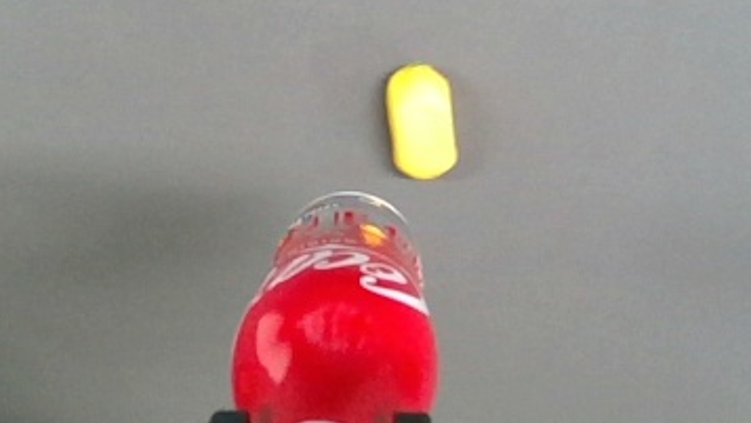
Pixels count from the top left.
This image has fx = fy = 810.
Q1. With fake shallow focus locked on the nearest part of the scene, which of the bottle at x=335, y=348 or the yellow lemon would look crisper?
A1. the bottle

Q2. If a function returns true when its first argument is nearer the camera, does `check(the yellow lemon, the bottle at x=335, y=348)` return true?
A2. no

Q3. Which of the bottle at x=335, y=348 or the yellow lemon leaves more empty space between itself and the top of the image?
A3. the bottle

